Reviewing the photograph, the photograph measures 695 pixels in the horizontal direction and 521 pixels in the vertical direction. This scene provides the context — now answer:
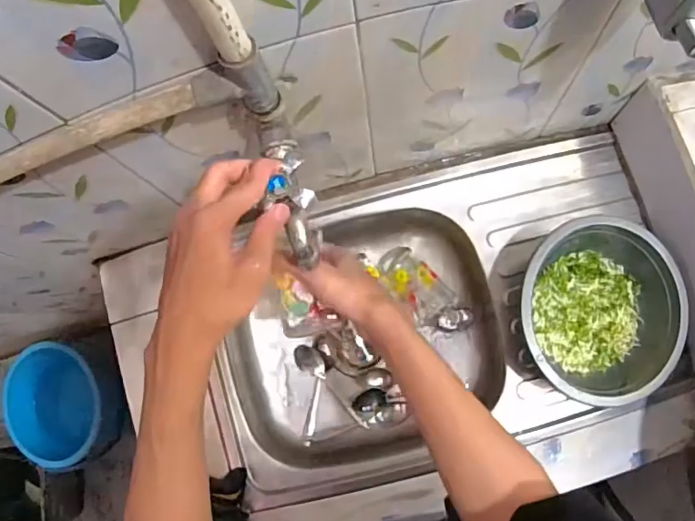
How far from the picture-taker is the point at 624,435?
69.7cm

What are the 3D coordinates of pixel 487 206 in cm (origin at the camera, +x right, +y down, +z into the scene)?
(20.0, -8.0, 78.3)

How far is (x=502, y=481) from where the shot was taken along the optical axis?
393 millimetres

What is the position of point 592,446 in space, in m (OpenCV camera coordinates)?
(0.349, 0.248, 0.702)

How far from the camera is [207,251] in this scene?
36.8cm

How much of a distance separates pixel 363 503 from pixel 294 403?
19.8 centimetres

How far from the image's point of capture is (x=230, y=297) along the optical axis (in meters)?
0.38

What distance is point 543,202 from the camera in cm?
78.9

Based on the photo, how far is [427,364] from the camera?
467 mm

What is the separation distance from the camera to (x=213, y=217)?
0.38m

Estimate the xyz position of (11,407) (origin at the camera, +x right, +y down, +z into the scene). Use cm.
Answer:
(-83.7, 35.0, 118.1)

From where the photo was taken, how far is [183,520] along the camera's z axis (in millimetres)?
354

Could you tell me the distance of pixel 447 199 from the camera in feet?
2.60

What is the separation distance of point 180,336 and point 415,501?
50.9 cm
